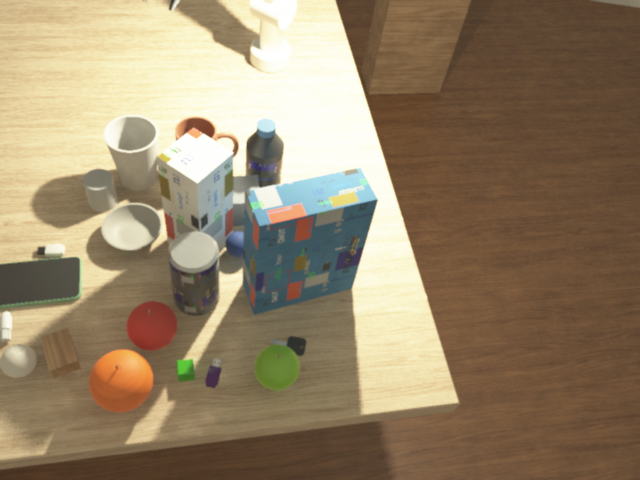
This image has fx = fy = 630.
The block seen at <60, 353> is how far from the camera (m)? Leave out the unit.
0.822
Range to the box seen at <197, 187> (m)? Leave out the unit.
0.806
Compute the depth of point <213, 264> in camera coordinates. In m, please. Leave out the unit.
0.821
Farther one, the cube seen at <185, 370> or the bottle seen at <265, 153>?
bottle
